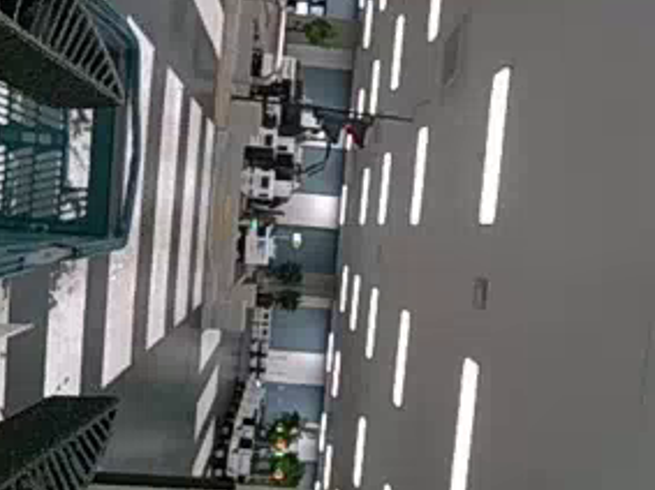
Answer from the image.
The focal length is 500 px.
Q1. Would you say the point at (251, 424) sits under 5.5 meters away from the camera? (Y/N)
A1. N

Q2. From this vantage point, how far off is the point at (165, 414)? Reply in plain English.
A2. Seen from the camera, the point at (165, 414) lies at a depth of 4.80 meters.

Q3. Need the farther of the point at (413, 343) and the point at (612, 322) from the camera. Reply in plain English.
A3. Comparing the point at (413, 343) with the point at (612, 322), the object at greater depth is the point at (413, 343).

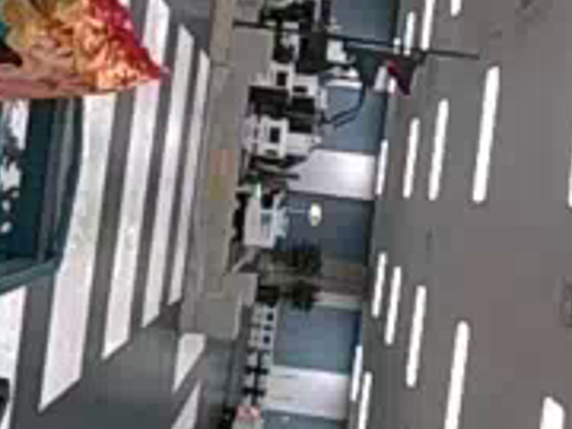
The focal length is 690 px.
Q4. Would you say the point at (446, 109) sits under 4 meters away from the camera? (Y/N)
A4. N

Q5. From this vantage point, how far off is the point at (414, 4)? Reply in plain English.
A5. Seen from the camera, the point at (414, 4) lies at a depth of 12.41 meters.

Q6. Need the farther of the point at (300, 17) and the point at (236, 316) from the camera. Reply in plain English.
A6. Comparing the point at (300, 17) with the point at (236, 316), the object at greater depth is the point at (300, 17).

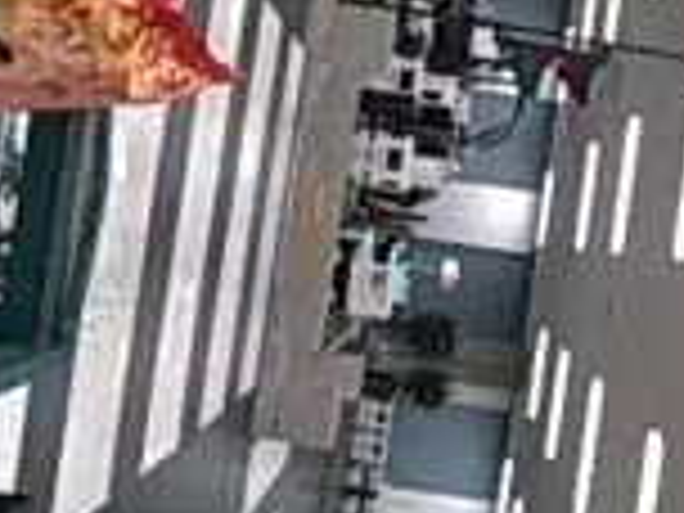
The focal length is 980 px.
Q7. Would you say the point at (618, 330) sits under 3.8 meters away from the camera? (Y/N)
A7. N

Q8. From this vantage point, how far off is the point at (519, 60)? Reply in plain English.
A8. Seen from the camera, the point at (519, 60) lies at a depth of 6.50 meters.

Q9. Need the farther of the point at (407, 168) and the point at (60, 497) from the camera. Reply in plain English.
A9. Comparing the point at (407, 168) with the point at (60, 497), the object at greater depth is the point at (407, 168).

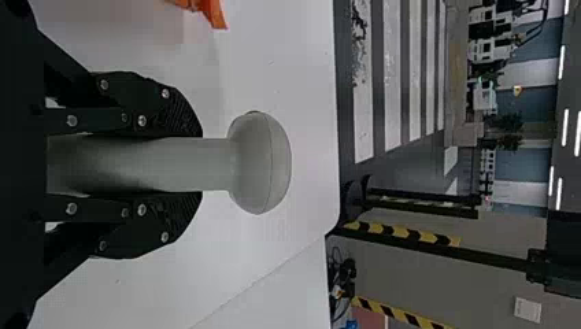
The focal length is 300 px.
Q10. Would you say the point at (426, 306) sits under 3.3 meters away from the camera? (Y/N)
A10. Y

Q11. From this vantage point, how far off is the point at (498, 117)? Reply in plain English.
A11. Seen from the camera, the point at (498, 117) lies at a depth of 12.86 meters.

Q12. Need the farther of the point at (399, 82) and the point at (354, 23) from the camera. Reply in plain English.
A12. Comparing the point at (399, 82) with the point at (354, 23), the object at greater depth is the point at (399, 82).

